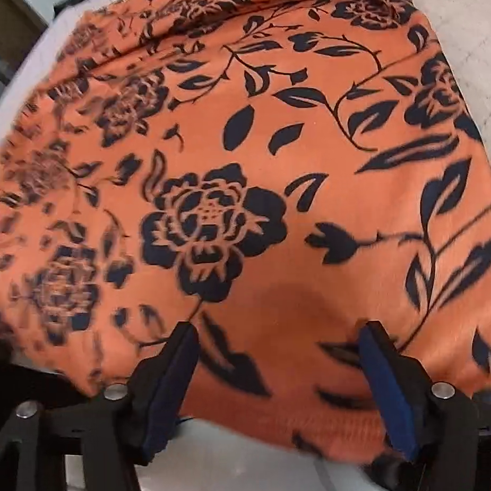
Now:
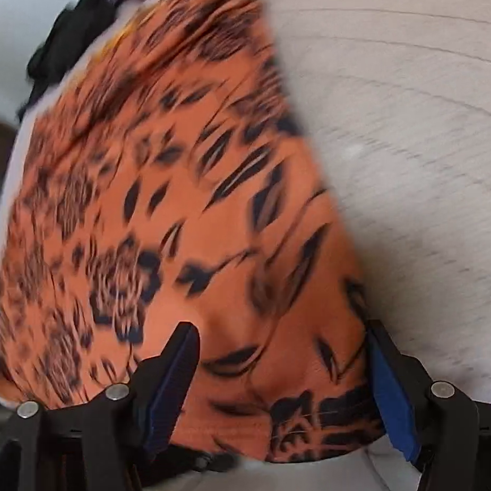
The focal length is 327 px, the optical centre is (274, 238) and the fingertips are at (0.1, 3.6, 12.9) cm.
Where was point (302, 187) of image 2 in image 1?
[485, 191]
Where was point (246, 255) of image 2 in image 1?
[407, 238]
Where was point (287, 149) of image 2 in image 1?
[469, 149]
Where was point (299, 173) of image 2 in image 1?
[482, 177]
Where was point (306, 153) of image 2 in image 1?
[487, 161]
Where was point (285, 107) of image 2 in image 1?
[463, 108]
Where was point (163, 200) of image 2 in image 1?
[292, 143]
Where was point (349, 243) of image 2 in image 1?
out of view
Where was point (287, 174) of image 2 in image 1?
[468, 173]
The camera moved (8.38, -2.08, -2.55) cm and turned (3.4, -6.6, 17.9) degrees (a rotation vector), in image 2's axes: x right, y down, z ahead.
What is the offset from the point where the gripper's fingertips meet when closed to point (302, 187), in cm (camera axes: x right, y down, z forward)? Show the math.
In image 1: (485, 191)
Lens distortion: too large to triangulate
Depth ≈ 14.2 cm
Right of the camera = (x − centre x) × depth / focal length = (302 − 274) × 14.2 / 327 = 1.2 cm
Down from the camera = (y − centre y) × depth / focal length = (187 − 238) × 14.2 / 327 = -2.2 cm
Offset = (right, down, depth) − fingertips = (1.2, -2.2, 14.2) − (0.1, 3.6, 12.9) = (1.1, -5.8, 1.3) cm
Between the fingers? no
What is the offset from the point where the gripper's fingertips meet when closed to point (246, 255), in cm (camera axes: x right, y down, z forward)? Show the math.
In image 1: (407, 238)
Lens distortion: small
Without the rotation = (407, 238) rotated by (-3.4, 6.6, -17.9) degrees = (448, 209)
Parallax in x = 448 − 246 = 202 px
Pixels from centre = 448 − 274 = 174 px
Depth = (focal length × move right − pixels from centre × move ahead) / parallax = (327 × 8.38 − 174 × (-2.55)) / 202 = (2740.26 − (-443.7)) / 202 = 3183.96 / 202 = 15.8 cm
Right of the camera = (x − centre x) × depth / focal length = (246 − 274) × 15.8 / 327 = -1.4 cm
Down from the camera = (y − centre y) × depth / focal length = (255 − 238) × 15.8 / 327 = 0.8 cm
Offset = (right, down, depth) − fingertips = (-1.4, 0.8, 15.8) − (0.1, 3.6, 12.9) = (-1.5, -2.8, 2.9) cm
Between the fingers? no
